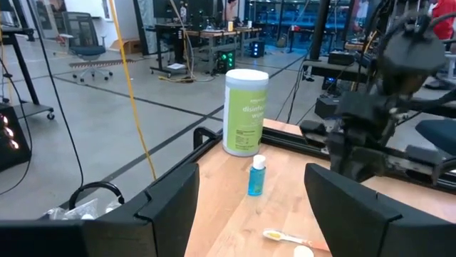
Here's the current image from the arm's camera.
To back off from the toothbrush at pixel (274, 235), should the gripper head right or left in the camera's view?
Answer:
left
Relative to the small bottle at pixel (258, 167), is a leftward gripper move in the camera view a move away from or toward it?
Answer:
away from
